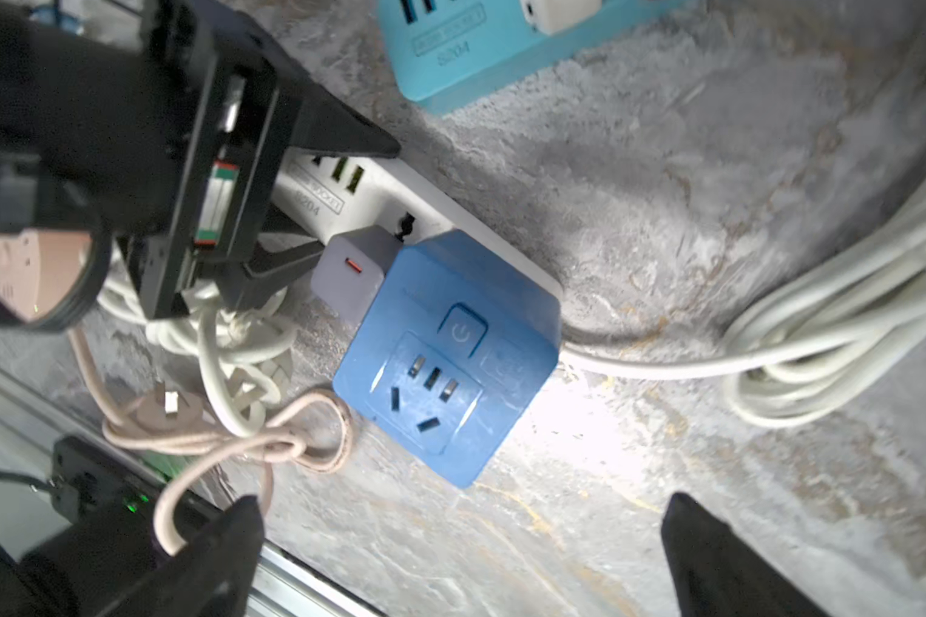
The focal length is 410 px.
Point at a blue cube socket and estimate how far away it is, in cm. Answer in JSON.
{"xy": [451, 359], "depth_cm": 13.4}
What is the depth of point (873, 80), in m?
0.16
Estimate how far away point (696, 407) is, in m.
0.20
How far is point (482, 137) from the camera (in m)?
0.21
